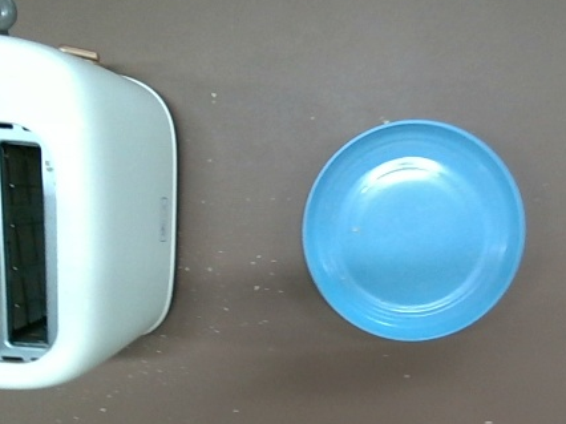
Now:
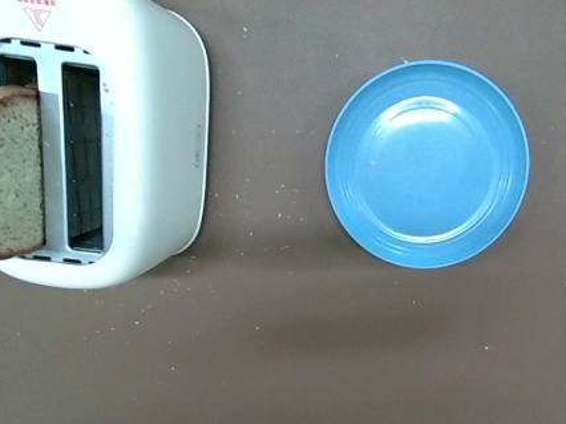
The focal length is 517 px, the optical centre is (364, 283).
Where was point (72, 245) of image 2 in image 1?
[13, 340]
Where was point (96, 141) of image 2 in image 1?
[43, 222]
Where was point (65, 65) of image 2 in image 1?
[3, 144]
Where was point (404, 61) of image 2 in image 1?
[384, 122]
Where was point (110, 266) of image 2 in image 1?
[57, 361]
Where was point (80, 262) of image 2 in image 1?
[21, 359]
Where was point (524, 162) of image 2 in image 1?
[518, 223]
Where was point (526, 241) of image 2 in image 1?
[525, 305]
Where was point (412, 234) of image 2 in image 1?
[401, 304]
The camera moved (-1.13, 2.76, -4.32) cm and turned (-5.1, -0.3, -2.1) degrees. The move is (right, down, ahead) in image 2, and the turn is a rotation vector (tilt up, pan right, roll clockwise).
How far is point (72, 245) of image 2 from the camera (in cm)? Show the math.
Same point in image 1: (13, 340)
Lens distortion: small
Corrected for the turn = (13, 340) rotated by (5.1, 0.3, 2.1) degrees = (18, 281)
Shift in x = 18 - 72 = -54 px
Pixels from centre = 18 - 364 = -346 px
Depth = (focal length * move right - pixels from centre * move ahead) / shift = (517 * (-1.13) - (-346) * (-4.32)) / (-54) = (-584.21 - 1494.72) / (-54) = -2078.93 / (-54) = 38.5 cm
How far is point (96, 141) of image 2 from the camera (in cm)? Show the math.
Same point in image 1: (43, 222)
Lens distortion: small
Corrected for the turn = (43, 222) rotated by (5.1, 0.3, 2.1) degrees = (45, 163)
Shift in x = 45 - 96 = -51 px
Pixels from centre = 45 - 364 = -319 px
Depth = (focal length * move right - pixels from centre * move ahead) / shift = (517 * (-1.13) - (-319) * (-4.32)) / (-51) = (-584.21 - 1378.08) / (-51) = -1962.29 / (-51) = 38.5 cm
